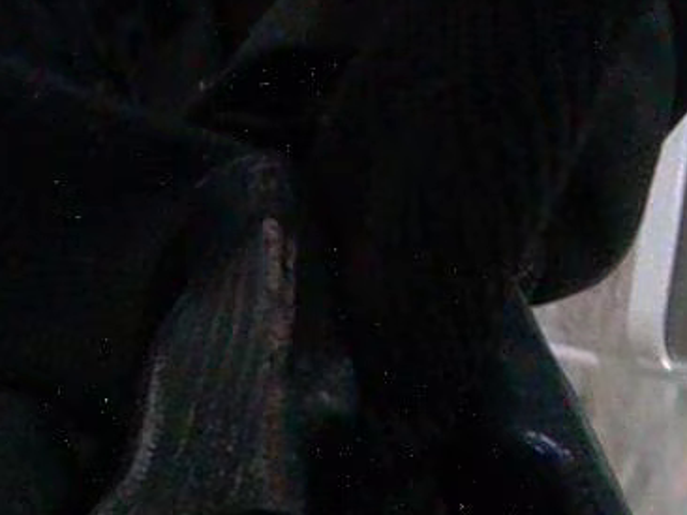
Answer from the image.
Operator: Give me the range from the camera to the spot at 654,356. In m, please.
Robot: 0.929 meters.
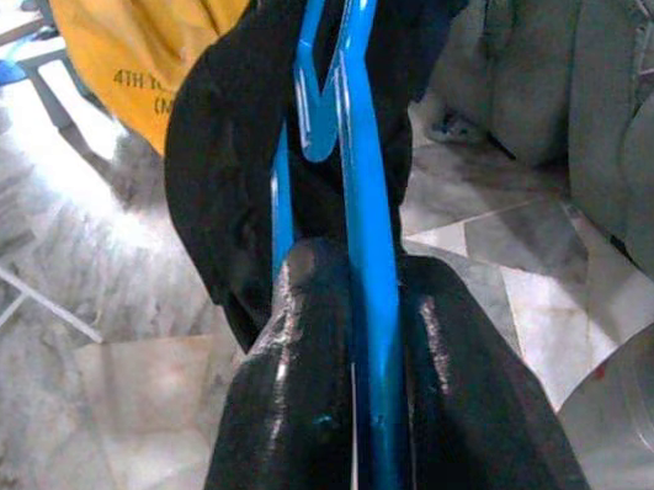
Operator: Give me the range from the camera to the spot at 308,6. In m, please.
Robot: 0.184 meters.
